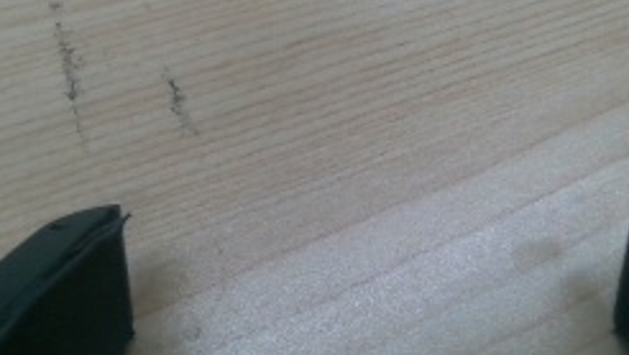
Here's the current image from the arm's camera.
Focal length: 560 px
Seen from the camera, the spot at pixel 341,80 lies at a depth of 12.2 centimeters.
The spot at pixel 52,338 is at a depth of 6.6 centimeters.
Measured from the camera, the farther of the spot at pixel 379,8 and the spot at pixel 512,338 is the spot at pixel 379,8.
